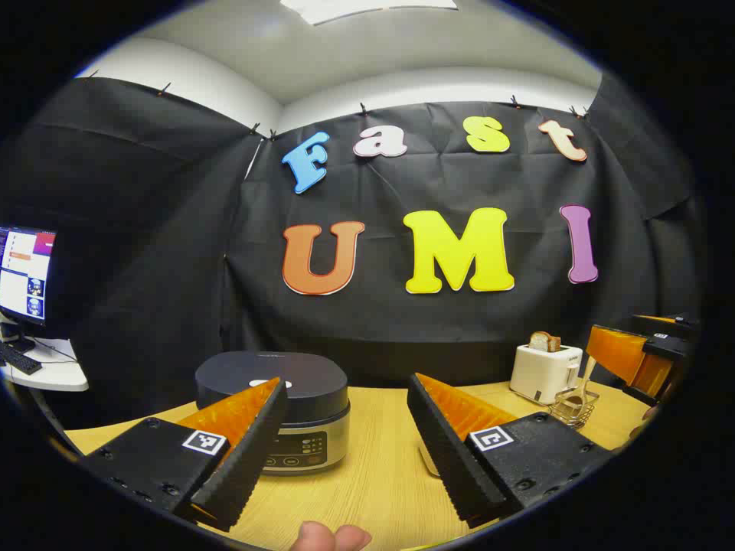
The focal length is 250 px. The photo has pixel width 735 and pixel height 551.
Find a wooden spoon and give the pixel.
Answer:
(585, 375)

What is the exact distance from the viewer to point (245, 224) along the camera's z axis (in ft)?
2.964

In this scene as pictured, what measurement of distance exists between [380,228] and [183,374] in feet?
3.096

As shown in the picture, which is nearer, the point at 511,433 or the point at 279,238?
the point at 511,433

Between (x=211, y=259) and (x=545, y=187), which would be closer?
(x=545, y=187)

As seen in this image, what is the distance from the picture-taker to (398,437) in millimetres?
356

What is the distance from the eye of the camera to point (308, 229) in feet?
2.809

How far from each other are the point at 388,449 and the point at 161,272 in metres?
0.915

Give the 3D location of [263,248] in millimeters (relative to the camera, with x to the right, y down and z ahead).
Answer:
(-396, -120, 865)

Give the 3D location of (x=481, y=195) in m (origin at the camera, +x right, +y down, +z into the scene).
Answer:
(0.366, -0.288, 0.677)

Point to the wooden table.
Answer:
[367,490]

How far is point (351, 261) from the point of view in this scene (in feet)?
2.546

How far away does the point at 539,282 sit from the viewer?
581mm

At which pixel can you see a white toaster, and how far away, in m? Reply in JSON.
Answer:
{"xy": [543, 371], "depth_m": 0.413}

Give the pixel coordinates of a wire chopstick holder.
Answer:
(572, 411)

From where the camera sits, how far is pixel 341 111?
135.5 centimetres

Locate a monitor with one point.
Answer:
(19,272)

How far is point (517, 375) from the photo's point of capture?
0.507 metres

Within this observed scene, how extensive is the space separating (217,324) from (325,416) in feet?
2.613

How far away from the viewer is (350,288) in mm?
752

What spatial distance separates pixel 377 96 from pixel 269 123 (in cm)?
90.0

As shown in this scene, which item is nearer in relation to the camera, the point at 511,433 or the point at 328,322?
the point at 511,433
